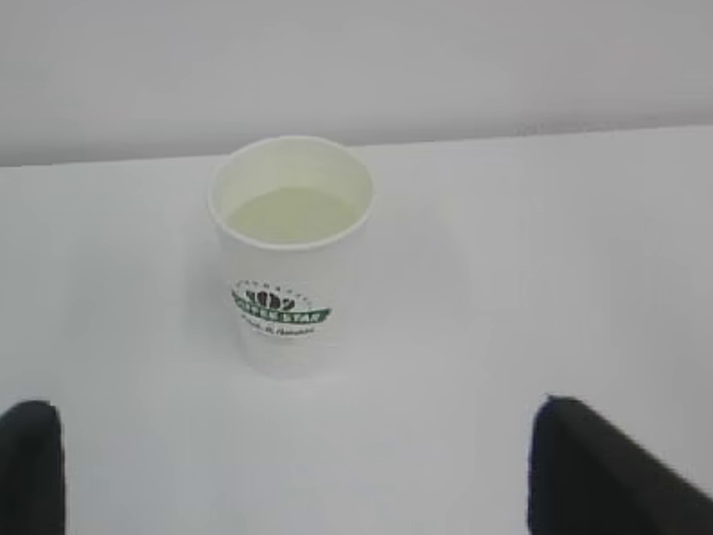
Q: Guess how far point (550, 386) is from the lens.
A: Point (550, 386) sits 49.2 centimetres from the camera.
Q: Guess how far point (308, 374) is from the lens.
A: Point (308, 374) sits 48.7 centimetres from the camera.
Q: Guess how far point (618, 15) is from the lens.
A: Point (618, 15) sits 62.8 centimetres from the camera.
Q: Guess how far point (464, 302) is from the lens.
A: Point (464, 302) sits 53.7 centimetres from the camera.
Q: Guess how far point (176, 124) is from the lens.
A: Point (176, 124) sits 64.4 centimetres from the camera.
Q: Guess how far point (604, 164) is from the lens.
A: Point (604, 164) sits 64.2 centimetres from the camera.
